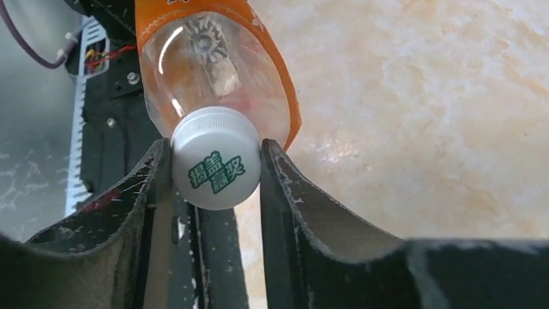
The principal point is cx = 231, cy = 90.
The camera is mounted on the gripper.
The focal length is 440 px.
Q1. State the position of the label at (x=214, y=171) relative to the fingertips of the gripper as x, y, z values in cm, with the camera axes being x right, y up, z backward.
A1. (-0.1, -0.4, 1.3)

Q2. Position of the bottle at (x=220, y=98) w.r.t. the fingertips, camera axes x right, y up, z backward, in cm.
A2. (0.0, 1.8, -0.8)

